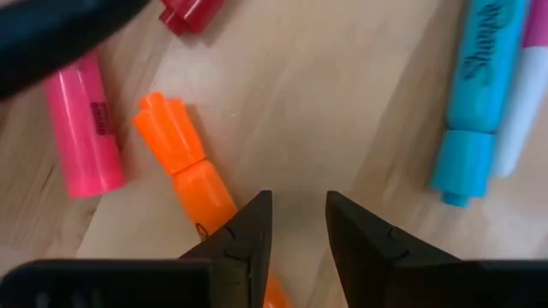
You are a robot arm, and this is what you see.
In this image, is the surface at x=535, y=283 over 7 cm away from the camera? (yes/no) No
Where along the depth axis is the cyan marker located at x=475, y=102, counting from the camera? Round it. Approx. 10 cm
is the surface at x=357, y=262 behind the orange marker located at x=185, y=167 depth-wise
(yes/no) No
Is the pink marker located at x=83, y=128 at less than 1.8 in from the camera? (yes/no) No
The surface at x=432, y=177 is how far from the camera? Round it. Approx. 11 cm
